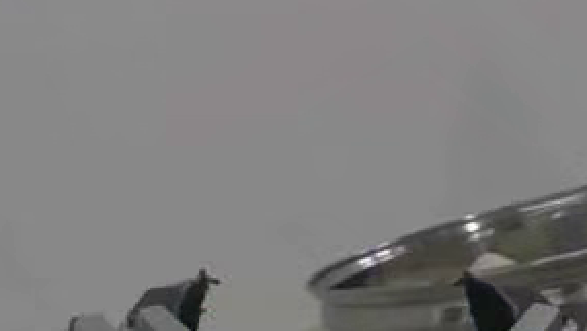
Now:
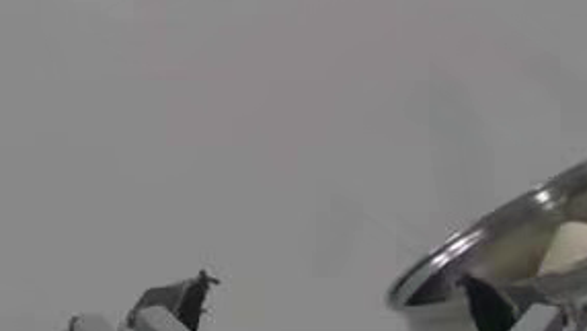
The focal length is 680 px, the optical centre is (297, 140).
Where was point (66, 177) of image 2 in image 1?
[23, 111]
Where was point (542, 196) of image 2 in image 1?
[472, 226]
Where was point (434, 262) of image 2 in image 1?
[358, 263]
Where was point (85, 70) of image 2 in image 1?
[65, 12]
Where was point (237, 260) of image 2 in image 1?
[171, 227]
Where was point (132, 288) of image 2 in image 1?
[63, 232]
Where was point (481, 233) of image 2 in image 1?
[406, 248]
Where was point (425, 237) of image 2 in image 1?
[355, 246]
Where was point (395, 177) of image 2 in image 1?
[339, 184]
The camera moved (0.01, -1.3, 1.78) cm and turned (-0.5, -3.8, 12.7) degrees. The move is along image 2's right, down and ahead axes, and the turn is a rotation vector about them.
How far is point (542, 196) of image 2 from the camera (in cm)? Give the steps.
In image 1: (472, 226)
Lens distortion: small
Corrected for the turn = (472, 226) rotated by (0.5, 3.8, -12.7) degrees = (535, 175)
Disparity in y = 175 − 196 = -21 px
Pixels from centre = 175 − 140 = 35 px
Depth = (focal length × move down − pixels from centre × move ahead) ÷ disparity = (680 × (-1.3) − 35 × 1.78) ÷ (-21) = (-884 − 62.3) ÷ (-21) = -946.3 ÷ (-21) = 45.1 cm
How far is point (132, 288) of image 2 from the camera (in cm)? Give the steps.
In image 1: (63, 232)
Lens distortion: small
Corrected for the turn = (63, 232) rotated by (0.5, 3.8, -12.7) degrees = (137, 268)
Disparity in y = 268 − 288 = -20 px
Pixels from centre = 268 − 140 = 128 px
Depth = (focal length × move down − pixels from centre × move ahead) ÷ disparity = (680 × (-1.3) − 128 × 1.78) ÷ (-20) = (-884 − 227.84) ÷ (-20) = -1111.84 ÷ (-20) = 55.6 cm
